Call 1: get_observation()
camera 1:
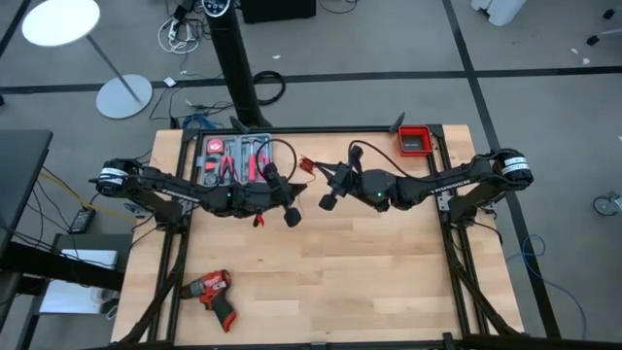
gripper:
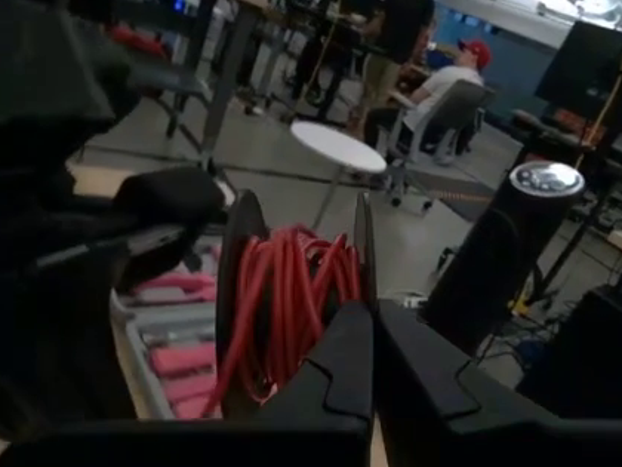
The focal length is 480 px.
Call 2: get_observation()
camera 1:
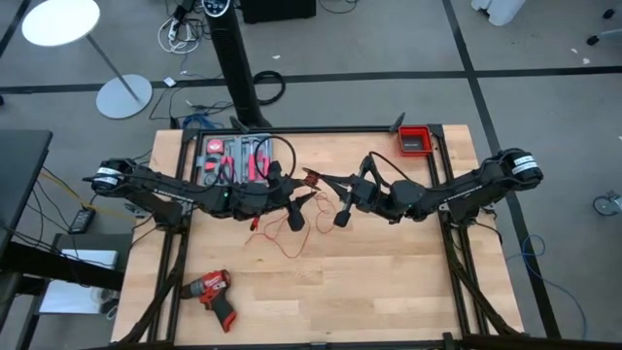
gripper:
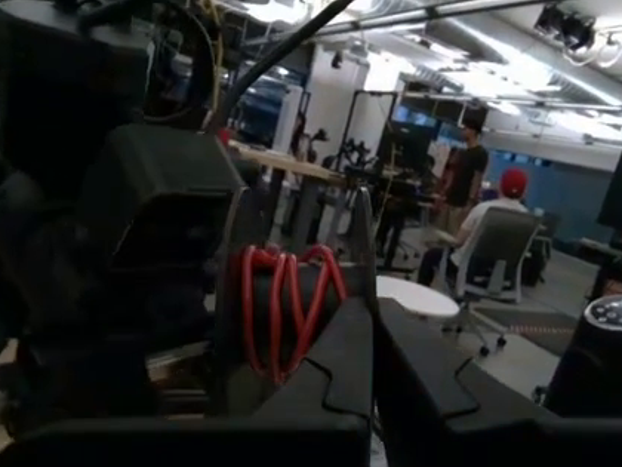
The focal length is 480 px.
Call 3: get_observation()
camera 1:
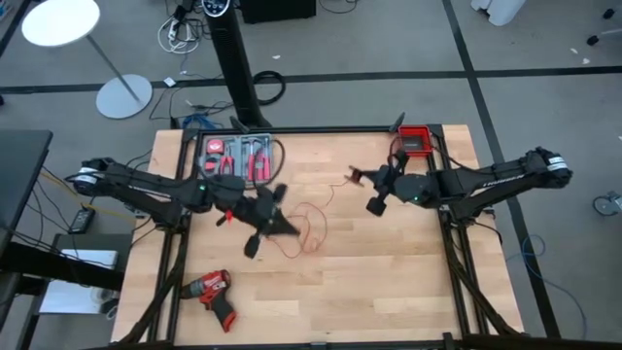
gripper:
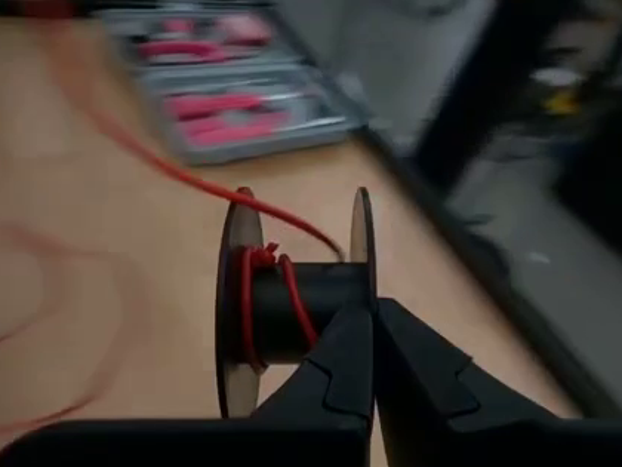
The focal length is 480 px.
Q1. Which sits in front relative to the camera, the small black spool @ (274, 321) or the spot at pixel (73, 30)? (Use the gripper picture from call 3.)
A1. the small black spool @ (274, 321)

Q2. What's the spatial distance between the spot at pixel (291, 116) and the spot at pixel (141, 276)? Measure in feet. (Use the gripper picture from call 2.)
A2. 14.5 ft

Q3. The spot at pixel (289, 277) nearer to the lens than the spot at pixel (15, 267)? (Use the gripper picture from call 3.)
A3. yep

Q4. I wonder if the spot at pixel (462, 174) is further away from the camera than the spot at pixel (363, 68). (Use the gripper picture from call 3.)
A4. nope

